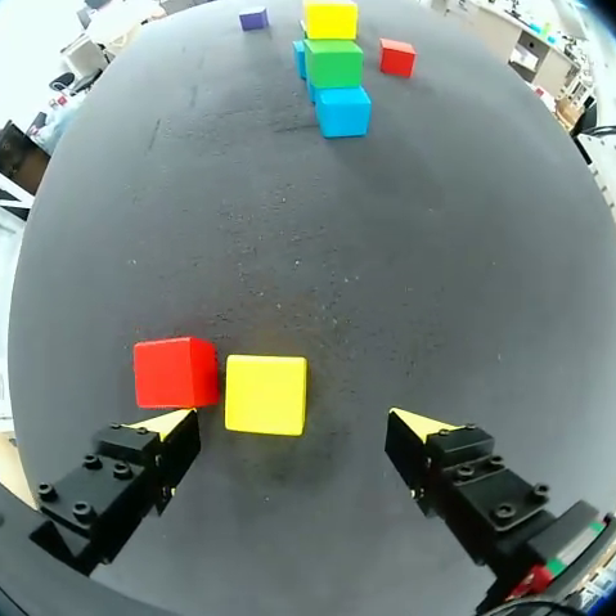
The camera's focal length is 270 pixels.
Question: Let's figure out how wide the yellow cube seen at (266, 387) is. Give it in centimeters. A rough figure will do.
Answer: 3 cm

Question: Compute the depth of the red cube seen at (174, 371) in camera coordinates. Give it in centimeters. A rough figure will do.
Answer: 11 cm

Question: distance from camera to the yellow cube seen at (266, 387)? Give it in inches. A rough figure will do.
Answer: 4 in

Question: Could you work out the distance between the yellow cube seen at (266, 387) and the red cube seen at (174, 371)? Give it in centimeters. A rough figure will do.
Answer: 4 cm

